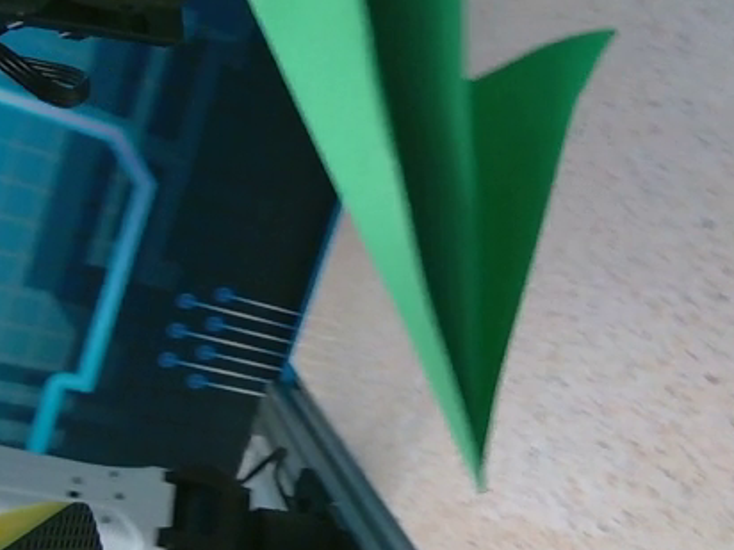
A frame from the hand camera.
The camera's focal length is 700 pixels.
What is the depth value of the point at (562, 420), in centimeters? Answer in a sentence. Along the camera's viewing axis, the point at (562, 420) is 37 cm out.
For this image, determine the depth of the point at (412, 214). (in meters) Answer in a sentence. The z-distance from the camera to the point at (412, 214) is 0.12 m.
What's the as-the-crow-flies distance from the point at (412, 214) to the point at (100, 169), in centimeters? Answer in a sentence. The vector from the point at (412, 214) to the point at (100, 169) has a length of 73 cm.
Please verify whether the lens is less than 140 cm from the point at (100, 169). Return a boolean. True
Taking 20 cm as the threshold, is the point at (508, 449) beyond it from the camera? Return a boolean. True
